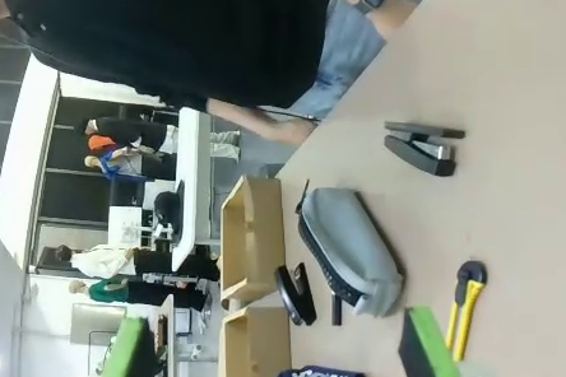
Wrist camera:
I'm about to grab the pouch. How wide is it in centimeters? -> My estimate is 9.6 cm.
